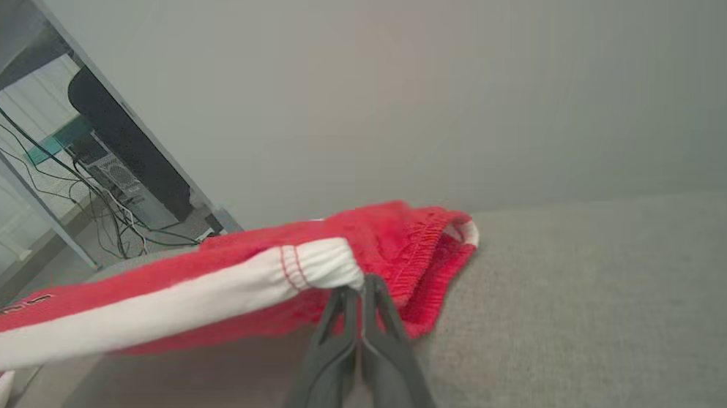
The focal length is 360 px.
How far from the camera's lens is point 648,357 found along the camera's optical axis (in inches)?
6.20

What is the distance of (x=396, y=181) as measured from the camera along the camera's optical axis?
589 millimetres

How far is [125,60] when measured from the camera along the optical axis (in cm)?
58.6

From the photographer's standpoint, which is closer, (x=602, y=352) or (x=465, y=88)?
(x=602, y=352)

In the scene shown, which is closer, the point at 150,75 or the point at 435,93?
the point at 435,93

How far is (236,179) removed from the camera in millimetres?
696

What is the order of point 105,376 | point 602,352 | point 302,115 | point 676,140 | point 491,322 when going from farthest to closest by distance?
point 302,115, point 676,140, point 105,376, point 491,322, point 602,352

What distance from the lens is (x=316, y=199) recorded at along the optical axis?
0.673 meters

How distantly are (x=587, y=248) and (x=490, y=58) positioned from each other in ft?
0.914

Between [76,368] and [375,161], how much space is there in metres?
0.447

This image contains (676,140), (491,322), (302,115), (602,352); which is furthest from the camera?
(302,115)

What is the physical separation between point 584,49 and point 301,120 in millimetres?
373

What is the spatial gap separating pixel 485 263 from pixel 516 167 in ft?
1.003

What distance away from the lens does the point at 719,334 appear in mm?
155

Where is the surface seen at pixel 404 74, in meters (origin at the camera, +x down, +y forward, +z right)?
(-0.161, 0.466, 0.051)

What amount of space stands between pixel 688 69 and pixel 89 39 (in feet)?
2.659

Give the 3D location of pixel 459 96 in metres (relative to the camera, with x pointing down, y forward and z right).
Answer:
(-0.134, 0.462, 0.119)

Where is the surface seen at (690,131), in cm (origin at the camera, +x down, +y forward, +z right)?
(-8.0, 40.4, 36.1)

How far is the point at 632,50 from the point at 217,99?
55.0 cm

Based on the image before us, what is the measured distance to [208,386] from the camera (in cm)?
23.7

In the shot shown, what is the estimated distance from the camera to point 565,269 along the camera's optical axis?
21.2 cm

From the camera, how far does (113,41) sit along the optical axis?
0.566 metres

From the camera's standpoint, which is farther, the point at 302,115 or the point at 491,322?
the point at 302,115
